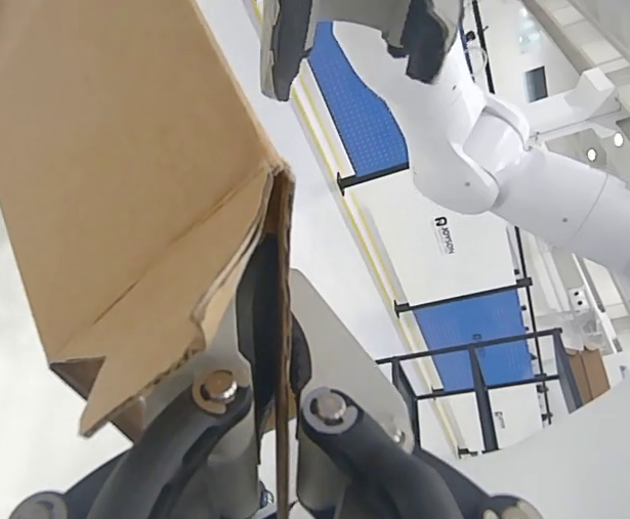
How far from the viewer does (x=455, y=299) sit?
3820 millimetres

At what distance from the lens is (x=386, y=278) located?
396.4 centimetres

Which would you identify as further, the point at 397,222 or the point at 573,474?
the point at 397,222

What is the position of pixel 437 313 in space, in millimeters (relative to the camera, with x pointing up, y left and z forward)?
(-421, -949, 3853)

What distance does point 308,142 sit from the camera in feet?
10.649

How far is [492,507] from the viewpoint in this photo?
2.89 inches

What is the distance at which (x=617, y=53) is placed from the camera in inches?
213.46

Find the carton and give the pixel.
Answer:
[114,139]

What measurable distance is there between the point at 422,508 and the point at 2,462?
0.278 meters

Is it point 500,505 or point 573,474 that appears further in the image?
point 573,474

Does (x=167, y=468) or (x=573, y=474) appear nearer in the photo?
(x=167, y=468)

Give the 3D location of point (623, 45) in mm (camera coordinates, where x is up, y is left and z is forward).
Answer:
(2284, -3290, 5385)

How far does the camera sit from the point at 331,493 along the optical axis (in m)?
0.085

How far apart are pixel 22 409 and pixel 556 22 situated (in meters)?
6.761

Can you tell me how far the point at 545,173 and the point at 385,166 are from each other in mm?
3035

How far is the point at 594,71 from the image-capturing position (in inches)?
208.84

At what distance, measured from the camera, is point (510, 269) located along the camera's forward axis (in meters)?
3.804

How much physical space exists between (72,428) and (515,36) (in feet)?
21.633
